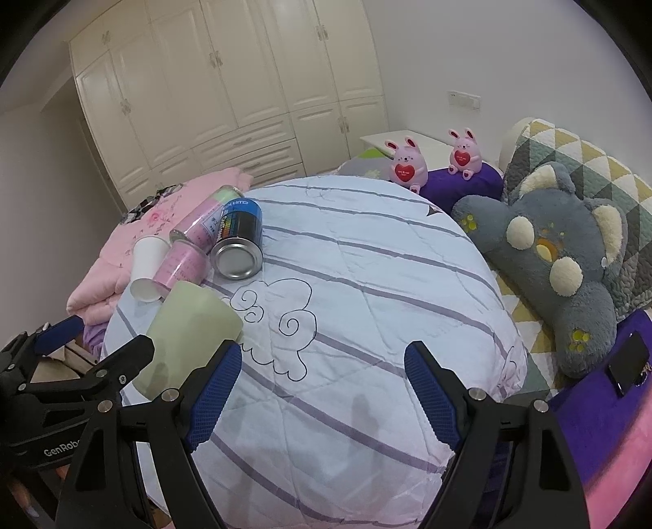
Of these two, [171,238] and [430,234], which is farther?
[171,238]

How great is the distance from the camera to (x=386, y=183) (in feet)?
1.325

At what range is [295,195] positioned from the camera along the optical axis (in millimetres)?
436

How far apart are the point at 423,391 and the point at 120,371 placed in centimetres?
14.6

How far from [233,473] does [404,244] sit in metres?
0.287

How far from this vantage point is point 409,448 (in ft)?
0.443

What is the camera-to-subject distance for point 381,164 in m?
1.125

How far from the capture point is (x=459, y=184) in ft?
2.124

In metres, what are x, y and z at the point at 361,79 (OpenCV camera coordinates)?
(0.311, -1.565, 1.486)

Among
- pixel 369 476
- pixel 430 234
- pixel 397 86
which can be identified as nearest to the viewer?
pixel 369 476

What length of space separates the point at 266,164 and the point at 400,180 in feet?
4.855

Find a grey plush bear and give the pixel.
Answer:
[562,252]

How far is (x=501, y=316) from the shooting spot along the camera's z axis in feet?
0.654

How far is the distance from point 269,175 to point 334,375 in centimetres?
195.5

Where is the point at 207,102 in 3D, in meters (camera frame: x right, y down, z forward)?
(-0.835, -1.289, 1.358)

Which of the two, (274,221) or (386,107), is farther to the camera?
(386,107)

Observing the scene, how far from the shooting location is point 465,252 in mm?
254

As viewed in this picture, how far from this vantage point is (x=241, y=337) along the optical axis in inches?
9.29
